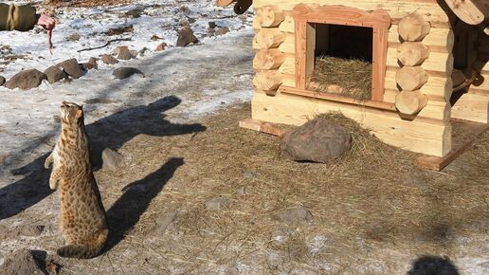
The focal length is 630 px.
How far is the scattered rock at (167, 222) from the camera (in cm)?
431.6
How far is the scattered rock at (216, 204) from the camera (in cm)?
452.7
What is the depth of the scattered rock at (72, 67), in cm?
855.1
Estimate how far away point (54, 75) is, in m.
8.312
